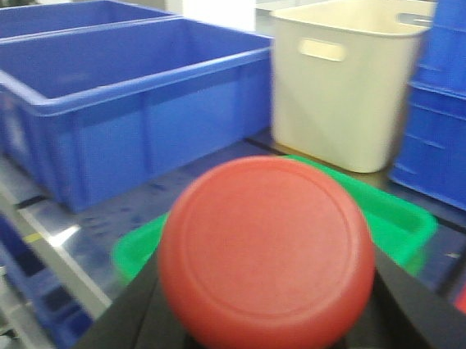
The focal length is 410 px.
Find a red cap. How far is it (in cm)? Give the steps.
Position in the image: (267, 256)
Edge pixels: (158, 259), (374, 259)
Apparent span = 374 - 158 = 216 px
Real span ≈ 4.1 cm
Depth = focal length * real span / apparent span = 410 * 4.1 / 216 = 7.8 cm
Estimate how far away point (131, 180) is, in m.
0.606
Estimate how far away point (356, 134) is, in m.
0.631
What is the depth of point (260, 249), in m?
0.073
